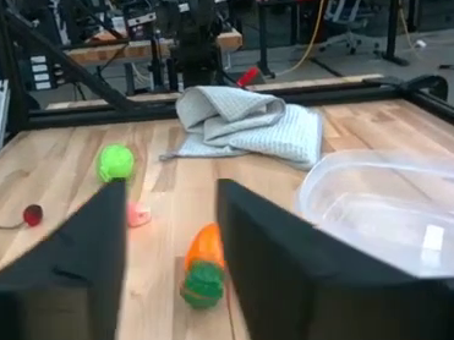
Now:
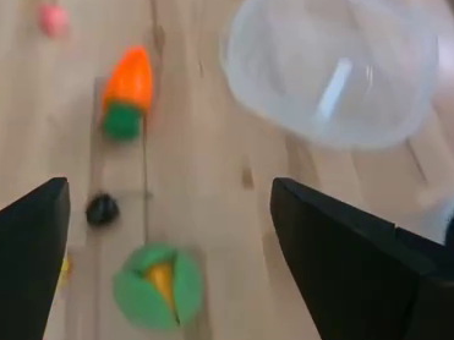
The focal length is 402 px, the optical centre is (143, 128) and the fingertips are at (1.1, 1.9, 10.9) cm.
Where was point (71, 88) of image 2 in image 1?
[153, 267]
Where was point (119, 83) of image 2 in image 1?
[199, 247]
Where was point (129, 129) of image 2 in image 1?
[211, 282]
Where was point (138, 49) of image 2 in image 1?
[213, 224]
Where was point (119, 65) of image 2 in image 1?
[197, 235]
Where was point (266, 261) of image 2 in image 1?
out of view
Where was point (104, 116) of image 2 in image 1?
[186, 278]
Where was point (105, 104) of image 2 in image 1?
[186, 268]
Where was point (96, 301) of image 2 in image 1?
out of view
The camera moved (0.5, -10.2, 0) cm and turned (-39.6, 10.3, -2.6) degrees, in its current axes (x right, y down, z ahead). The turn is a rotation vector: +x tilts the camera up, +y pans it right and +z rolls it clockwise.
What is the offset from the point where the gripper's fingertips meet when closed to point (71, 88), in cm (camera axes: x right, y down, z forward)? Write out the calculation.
In image 1: (153, 267)
Lens distortion: small
Corrected for the turn = (153, 267) rotated by (39.6, -10.3, 2.6) degrees = (77, -25)
Disparity in y = -25 - 88 = -113 px
Pixels from centre = -25 - 128 = -153 px
Depth = (focal length · move down - pixels from centre · move ahead) / disparity = (402 · (-10.2) - (-153) · 0) / (-113) = (-4100.4 - 0) / (-113) = -4100.4 / (-113) = 36.3 cm
Right of the camera = (x - centre x) · depth / focal length = (71 - 143) · 36.3 / 402 = -6.5 cm
Down from the camera = (y - centre y) · depth / focal length = (88 - 128) · 36.3 / 402 = -3.6 cm
Offset = (right, down, depth) - fingertips = (-6.5, -3.6, 36.3) - (1.1, 1.9, 10.9) = (-7.6, -5.5, 25.4) cm
Between the fingers? no
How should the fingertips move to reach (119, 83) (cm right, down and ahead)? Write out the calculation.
In image 1: (199, 247)
Lens distortion: small
Corrected for the turn = (199, 247) rotated by (39.6, -10.3, 2.6) degrees = (125, -43)
Disparity in y = -43 - 83 = -126 px
Pixels from centre = -43 - 128 = -171 px
Depth = (focal length · move down - pixels from centre · move ahead) / disparity = (402 · (-10.2) - (-171) · 0) / (-126) = (-4100.4 - 0) / (-126) = -4100.4 / (-126) = 32.5 cm
Right of the camera = (x - centre x) · depth / focal length = (119 - 143) · 32.5 / 402 = -1.9 cm
Down from the camera = (y - centre y) · depth / focal length = (83 - 128) · 32.5 / 402 = -3.6 cm
Offset = (right, down, depth) - fingertips = (-1.9, -3.6, 32.5) - (1.1, 1.9, 10.9) = (-3.0, -5.5, 21.6) cm
Between the fingers? no
